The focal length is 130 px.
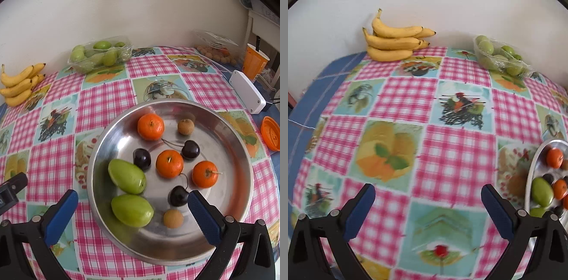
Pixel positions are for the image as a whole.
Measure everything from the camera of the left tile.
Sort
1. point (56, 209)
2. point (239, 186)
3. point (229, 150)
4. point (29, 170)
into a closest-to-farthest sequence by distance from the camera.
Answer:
1. point (56, 209)
2. point (239, 186)
3. point (229, 150)
4. point (29, 170)

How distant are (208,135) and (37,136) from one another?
35.1cm

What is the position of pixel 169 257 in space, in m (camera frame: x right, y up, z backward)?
(0.037, -0.133, -0.104)

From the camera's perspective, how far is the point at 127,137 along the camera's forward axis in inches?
8.13

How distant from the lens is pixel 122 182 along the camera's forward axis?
152 millimetres

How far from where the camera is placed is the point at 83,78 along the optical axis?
31.7 cm

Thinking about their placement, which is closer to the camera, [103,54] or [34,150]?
[34,150]

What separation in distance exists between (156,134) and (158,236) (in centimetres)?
14.1

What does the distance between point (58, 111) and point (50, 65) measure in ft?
0.903

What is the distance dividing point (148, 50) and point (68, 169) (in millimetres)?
424

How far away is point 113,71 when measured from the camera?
31.3cm

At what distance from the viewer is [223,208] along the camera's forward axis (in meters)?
0.146

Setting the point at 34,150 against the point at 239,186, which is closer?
the point at 239,186

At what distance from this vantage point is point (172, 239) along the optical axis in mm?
135

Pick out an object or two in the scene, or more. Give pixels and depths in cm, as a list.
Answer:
- metal dish (243, 172): 14.8 cm

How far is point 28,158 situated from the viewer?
21.2cm

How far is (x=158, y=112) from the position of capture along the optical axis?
0.211 m

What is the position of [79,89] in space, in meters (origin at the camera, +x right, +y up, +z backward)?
(-0.149, 0.132, -0.291)
